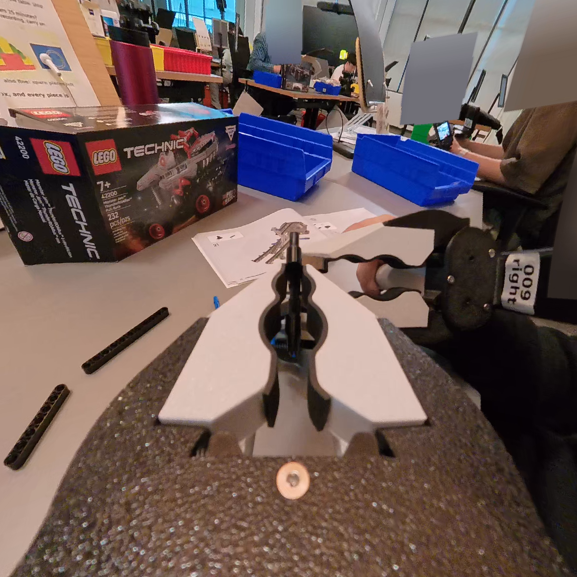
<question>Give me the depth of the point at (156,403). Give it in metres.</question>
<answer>0.067 m</answer>
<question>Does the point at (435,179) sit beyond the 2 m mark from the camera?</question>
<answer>no</answer>
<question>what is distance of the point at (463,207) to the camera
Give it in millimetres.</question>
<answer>750 mm</answer>
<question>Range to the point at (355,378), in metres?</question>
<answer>0.073 m</answer>
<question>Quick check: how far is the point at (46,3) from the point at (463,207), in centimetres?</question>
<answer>88.7 cm</answer>
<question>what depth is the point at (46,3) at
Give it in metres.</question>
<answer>0.332 m</answer>
